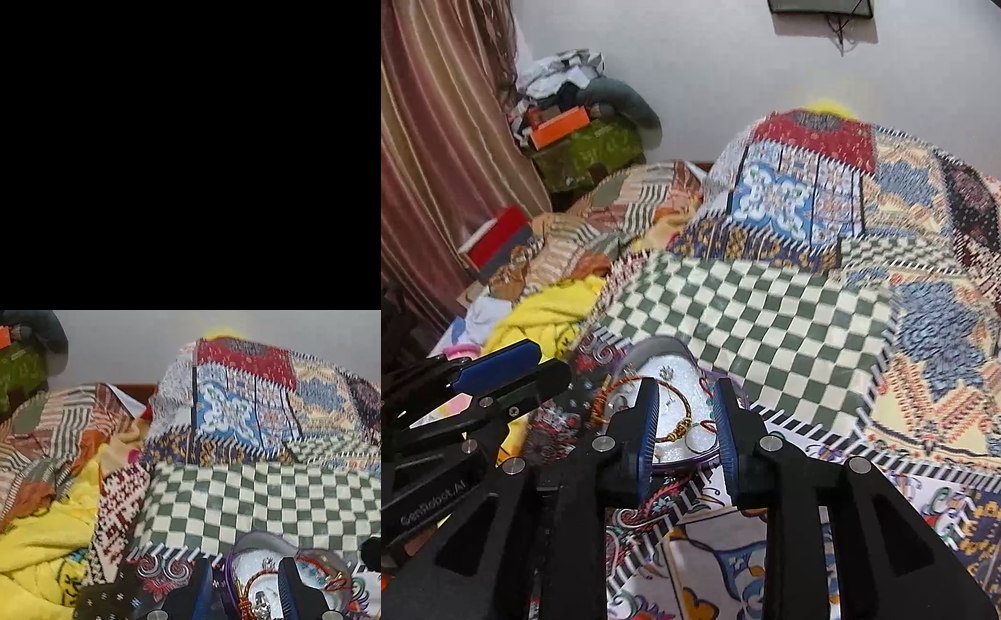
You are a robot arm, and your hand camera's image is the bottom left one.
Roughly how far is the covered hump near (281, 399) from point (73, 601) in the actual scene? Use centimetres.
My estimate is 52 centimetres.
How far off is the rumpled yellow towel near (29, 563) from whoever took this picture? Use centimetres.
That's 25 centimetres.
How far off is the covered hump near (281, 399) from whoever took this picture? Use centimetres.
Approximately 55 centimetres.
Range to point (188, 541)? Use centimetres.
Somewhere near 22 centimetres.
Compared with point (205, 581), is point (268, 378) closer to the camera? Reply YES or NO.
NO
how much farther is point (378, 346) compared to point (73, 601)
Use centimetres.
Approximately 87 centimetres.
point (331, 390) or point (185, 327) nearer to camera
I'd say point (331, 390).
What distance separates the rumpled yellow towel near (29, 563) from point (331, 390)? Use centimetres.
Somewhere around 68 centimetres.
